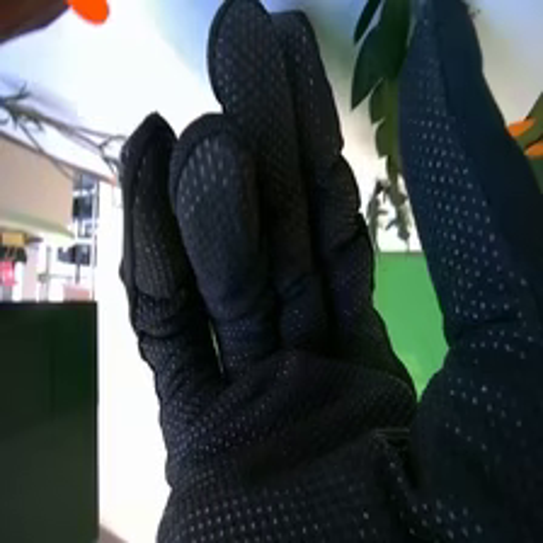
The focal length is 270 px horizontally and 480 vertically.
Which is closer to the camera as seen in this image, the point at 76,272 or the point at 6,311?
the point at 6,311

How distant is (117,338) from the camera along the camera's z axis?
331.5 cm

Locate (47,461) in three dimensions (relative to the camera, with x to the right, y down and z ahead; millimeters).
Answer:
(-513, 245, 613)

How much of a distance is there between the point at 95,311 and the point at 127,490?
10.145 feet

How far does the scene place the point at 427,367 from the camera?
79.8 cm

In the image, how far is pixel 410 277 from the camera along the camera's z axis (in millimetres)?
828

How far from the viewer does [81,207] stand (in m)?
4.16

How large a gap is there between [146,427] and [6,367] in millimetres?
2909

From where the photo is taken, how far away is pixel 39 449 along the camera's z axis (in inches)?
23.71

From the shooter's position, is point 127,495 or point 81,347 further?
point 127,495

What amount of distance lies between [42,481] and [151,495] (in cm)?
290.5

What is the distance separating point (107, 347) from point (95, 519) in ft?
10.10

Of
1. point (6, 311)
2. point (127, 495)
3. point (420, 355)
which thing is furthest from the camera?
point (127, 495)

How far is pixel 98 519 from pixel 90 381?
8.21 inches

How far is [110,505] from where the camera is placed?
3.23m

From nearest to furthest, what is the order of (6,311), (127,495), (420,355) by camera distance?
(6,311) < (420,355) < (127,495)

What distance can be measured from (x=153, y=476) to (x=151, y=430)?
0.956 ft

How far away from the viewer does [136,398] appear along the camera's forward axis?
320.3cm

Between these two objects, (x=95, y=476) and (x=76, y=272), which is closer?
(x=95, y=476)

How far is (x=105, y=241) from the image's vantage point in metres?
3.44

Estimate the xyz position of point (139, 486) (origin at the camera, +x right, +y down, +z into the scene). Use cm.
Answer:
(-156.1, 141.3, 314.7)

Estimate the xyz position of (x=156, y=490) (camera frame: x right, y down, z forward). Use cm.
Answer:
(-133.8, 141.7, 308.9)

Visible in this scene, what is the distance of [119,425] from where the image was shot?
324.9cm
